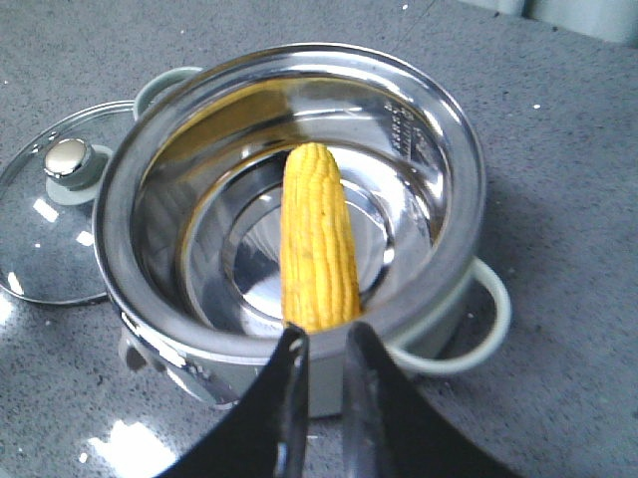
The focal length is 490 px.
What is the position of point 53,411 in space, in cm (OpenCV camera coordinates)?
(-20.0, 13.6, 36.5)

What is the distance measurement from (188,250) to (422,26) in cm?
36.9

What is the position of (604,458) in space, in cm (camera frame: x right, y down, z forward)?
(17.7, 14.5, 30.9)

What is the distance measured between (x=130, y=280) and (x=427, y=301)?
0.534 feet

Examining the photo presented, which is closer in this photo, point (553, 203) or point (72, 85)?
point (553, 203)

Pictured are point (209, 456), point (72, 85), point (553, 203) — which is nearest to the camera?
point (209, 456)

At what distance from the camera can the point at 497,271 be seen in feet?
1.260

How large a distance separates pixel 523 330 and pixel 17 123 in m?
0.542

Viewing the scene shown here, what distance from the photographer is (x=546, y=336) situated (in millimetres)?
354

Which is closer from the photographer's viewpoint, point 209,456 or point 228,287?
point 209,456

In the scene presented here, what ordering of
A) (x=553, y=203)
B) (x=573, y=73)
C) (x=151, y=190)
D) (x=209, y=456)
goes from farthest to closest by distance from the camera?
(x=573, y=73) > (x=553, y=203) > (x=151, y=190) > (x=209, y=456)

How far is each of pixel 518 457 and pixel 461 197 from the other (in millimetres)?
177

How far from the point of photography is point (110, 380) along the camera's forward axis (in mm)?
372

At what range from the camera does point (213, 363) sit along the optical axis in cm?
24.0

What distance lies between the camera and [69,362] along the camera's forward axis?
0.383 meters

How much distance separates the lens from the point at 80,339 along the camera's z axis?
1.287ft

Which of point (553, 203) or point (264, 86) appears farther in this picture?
point (553, 203)

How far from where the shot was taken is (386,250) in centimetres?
34.5

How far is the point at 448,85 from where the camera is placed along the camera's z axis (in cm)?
49.4

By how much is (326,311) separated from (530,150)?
27.7cm

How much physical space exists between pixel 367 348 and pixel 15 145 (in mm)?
543

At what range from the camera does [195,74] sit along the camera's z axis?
34.6cm

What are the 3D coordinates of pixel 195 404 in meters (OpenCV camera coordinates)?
(-0.093, 0.128, 0.358)
